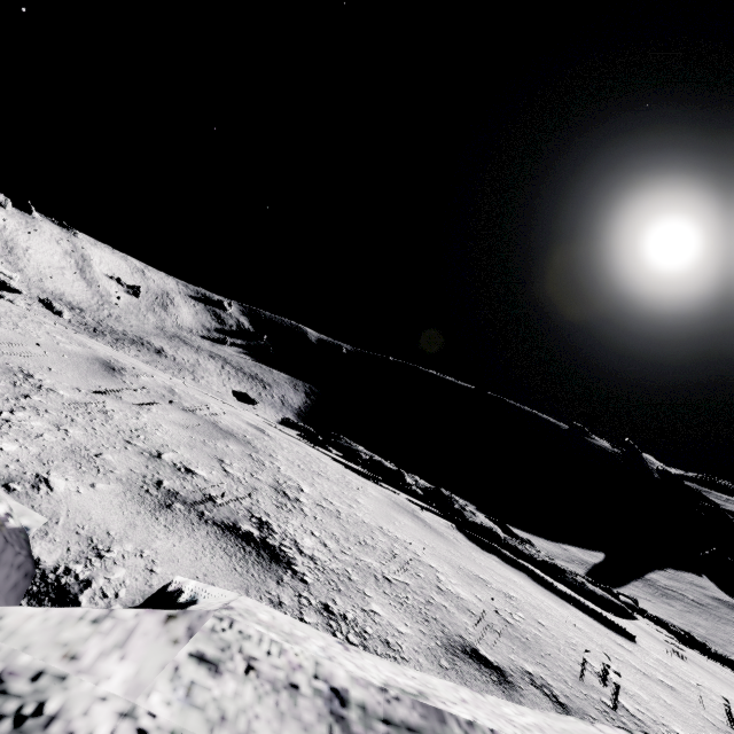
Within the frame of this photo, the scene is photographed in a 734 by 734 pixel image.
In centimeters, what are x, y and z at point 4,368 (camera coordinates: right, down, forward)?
(-275, 1, 278)

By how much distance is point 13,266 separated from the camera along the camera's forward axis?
6656cm

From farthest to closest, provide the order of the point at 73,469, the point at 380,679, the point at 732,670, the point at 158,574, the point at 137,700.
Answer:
the point at 732,670
the point at 73,469
the point at 158,574
the point at 380,679
the point at 137,700

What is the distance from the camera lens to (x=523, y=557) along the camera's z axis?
5.11m

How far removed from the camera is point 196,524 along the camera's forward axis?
194cm

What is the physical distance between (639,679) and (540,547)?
52581 mm

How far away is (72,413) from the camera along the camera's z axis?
2584 millimetres

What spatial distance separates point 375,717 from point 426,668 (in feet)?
2.84

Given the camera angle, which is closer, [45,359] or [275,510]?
[275,510]

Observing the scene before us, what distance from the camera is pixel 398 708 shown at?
107 cm

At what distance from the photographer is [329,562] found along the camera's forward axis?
224 cm

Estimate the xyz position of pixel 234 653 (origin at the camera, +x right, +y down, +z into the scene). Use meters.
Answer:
(-0.37, 0.80, 1.02)

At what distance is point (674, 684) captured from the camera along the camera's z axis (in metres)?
3.13

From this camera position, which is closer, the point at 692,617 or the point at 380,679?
the point at 380,679

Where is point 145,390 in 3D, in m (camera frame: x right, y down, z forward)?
(-2.51, 0.27, 4.15)

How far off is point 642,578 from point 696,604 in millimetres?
5374

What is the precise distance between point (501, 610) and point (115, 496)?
2761mm

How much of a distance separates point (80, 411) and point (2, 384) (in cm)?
47

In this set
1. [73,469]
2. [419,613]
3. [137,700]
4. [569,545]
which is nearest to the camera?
[137,700]

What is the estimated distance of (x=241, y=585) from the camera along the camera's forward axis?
165cm

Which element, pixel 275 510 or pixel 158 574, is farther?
pixel 275 510

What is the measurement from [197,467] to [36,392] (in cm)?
125

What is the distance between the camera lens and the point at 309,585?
1888 mm
